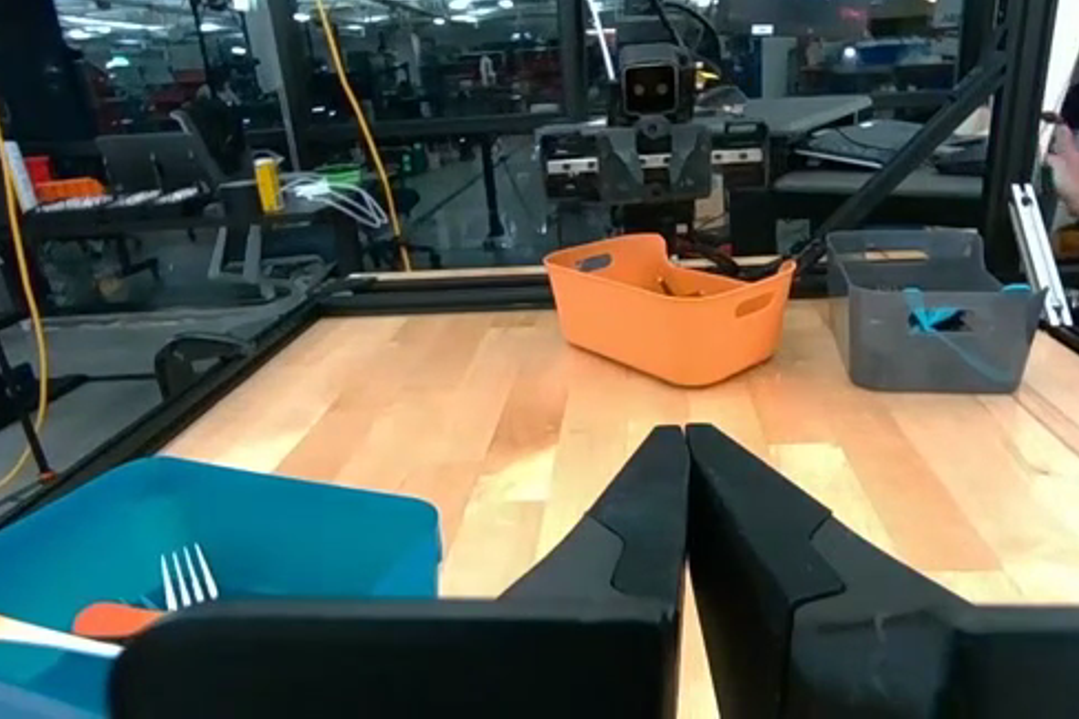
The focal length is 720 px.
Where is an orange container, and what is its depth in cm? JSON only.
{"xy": [682, 321], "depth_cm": 53.0}
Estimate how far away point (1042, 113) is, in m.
0.675
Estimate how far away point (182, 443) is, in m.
0.515
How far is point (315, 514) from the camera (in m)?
0.333
